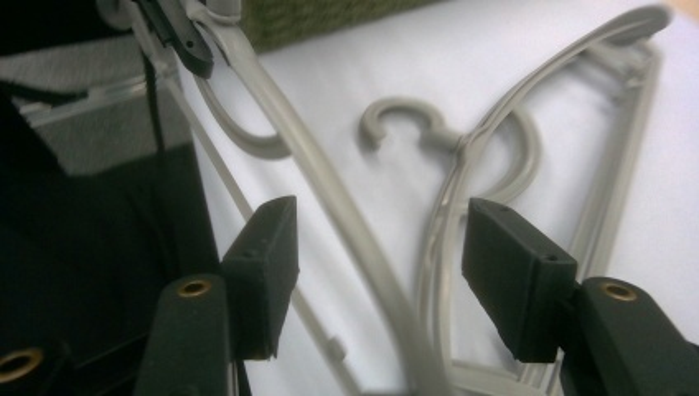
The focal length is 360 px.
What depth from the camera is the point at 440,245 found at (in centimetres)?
24.0

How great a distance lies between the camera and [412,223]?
25.4 centimetres

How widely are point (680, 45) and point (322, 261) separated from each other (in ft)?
1.284

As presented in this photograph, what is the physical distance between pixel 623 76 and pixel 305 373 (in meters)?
0.349

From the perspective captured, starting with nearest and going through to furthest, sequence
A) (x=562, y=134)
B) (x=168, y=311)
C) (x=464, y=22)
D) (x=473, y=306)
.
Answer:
1. (x=168, y=311)
2. (x=473, y=306)
3. (x=562, y=134)
4. (x=464, y=22)

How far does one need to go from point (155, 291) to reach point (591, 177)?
35.2 cm

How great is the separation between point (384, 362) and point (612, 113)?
0.907 ft

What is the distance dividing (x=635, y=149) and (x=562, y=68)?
100 mm

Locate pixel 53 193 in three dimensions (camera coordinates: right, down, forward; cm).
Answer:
(-27.7, -0.5, 33.3)

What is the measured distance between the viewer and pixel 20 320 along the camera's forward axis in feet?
0.756

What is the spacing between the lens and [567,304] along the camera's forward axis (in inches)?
2.78

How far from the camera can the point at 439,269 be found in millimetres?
233

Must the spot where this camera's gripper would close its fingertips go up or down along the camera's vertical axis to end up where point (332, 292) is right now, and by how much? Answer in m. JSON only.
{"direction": "down", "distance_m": 0.052}

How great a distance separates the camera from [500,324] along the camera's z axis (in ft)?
0.274

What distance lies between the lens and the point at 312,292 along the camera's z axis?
0.231 m

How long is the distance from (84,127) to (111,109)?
101mm

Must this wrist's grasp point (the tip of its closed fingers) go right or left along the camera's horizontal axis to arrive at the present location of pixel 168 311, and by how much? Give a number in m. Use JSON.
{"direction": "left", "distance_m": 0.040}

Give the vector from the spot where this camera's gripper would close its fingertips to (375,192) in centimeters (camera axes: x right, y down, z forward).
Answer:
(1.1, -1.4, 15.5)

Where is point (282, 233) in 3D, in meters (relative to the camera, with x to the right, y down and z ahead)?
(-0.016, 0.008, 0.086)

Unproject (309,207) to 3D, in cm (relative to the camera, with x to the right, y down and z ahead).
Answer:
(-2.9, 0.6, 26.3)

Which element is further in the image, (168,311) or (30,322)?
(30,322)

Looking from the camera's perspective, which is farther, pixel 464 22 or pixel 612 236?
pixel 464 22

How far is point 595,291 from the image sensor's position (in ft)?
0.218

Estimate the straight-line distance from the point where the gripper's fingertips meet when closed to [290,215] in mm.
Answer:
30

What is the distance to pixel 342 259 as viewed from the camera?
24.2cm

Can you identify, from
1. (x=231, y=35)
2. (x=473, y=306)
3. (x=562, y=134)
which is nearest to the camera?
(x=231, y=35)

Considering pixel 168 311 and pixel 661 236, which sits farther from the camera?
pixel 661 236
